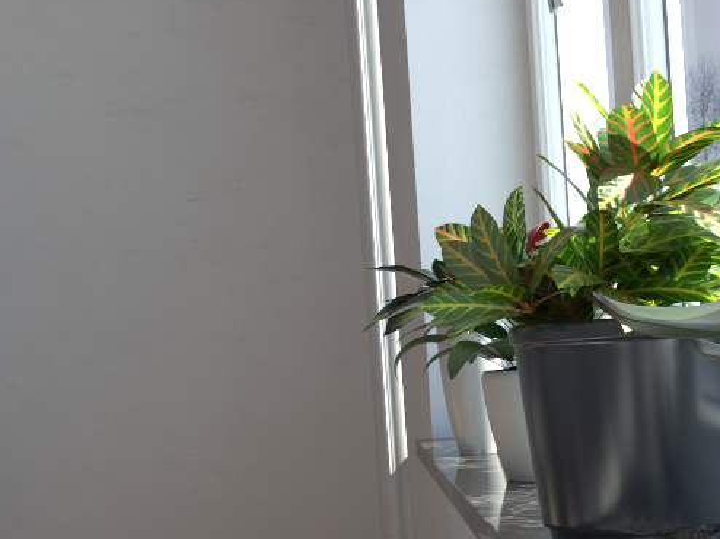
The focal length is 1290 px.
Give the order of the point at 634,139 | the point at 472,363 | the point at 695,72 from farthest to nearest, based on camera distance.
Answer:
the point at 472,363 → the point at 695,72 → the point at 634,139

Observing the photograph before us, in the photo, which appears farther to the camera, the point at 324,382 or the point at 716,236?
the point at 324,382

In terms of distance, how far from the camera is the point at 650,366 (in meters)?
1.02

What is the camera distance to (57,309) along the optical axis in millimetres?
3486

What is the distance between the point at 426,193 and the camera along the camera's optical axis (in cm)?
242

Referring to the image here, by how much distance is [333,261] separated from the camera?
3505 mm

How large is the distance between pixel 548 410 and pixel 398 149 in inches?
74.9

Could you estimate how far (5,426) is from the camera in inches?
136

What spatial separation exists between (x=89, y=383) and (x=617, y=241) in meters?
2.63

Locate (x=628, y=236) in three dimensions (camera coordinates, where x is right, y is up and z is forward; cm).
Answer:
(23, 3, 112)

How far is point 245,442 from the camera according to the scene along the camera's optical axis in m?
3.47

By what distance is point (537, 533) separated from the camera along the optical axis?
114 cm

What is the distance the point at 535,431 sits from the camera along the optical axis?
3.55ft

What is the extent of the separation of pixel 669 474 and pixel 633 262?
169 millimetres

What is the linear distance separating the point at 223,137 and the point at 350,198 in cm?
38

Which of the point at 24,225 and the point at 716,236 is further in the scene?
the point at 24,225

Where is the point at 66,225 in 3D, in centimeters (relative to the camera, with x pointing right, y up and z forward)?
(-80, 12, 350)

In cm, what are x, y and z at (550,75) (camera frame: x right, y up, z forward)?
(33, 34, 234)

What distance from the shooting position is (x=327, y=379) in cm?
349

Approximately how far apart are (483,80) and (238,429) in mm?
1415

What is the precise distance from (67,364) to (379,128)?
151 cm

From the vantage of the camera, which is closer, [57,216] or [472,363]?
[472,363]

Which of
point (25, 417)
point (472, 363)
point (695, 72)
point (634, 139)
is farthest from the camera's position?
point (25, 417)
